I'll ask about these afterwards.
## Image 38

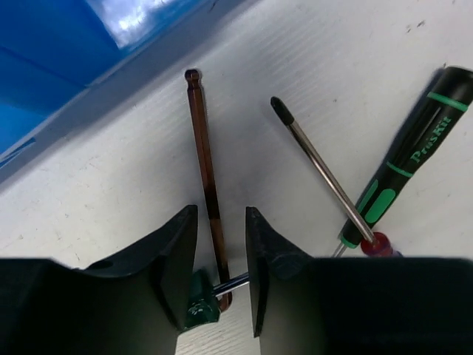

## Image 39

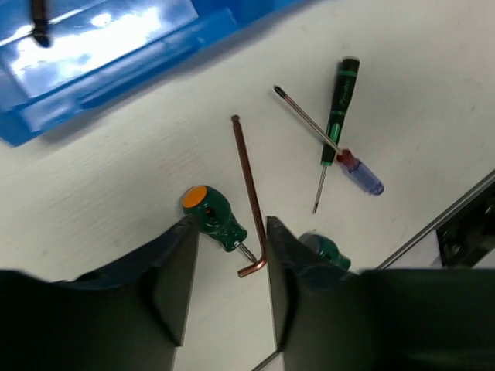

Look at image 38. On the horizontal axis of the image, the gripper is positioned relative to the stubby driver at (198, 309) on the right.
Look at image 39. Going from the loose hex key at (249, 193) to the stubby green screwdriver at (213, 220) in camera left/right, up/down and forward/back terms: 2.9 cm left, 2.0 cm down and 3.5 cm back.
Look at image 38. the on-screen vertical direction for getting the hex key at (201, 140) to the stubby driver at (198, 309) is down
